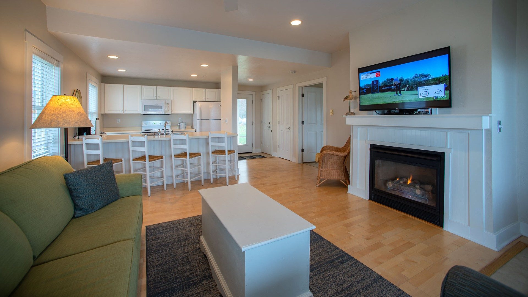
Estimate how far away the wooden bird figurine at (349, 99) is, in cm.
368.4
